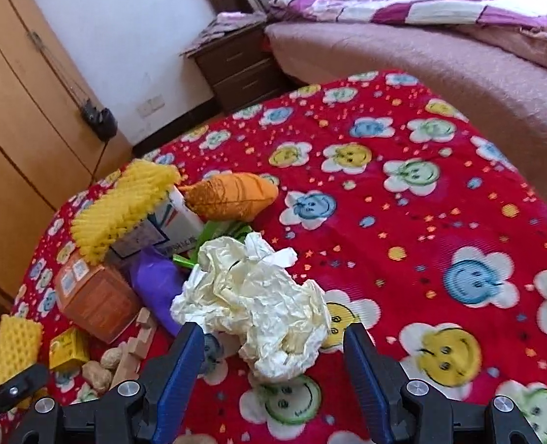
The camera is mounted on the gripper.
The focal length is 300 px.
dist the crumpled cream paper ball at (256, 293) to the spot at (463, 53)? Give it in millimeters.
About 759 mm.

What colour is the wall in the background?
The wall is white.

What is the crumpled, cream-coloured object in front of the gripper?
It is a crumpled piece of paper.

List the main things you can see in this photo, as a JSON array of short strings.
["crumpled paper", "flower-print cloth", "yellow foam nets", "orange vegetable-shaped object", "purple eggplant-shaped object", "orange box", "small yellow box", "white box", "brown block-like object", "black gripper jaws", "bed", "dark drawer cabinet", "wooden wardrobe"]

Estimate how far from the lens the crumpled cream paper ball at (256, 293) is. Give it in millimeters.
About 121 mm.

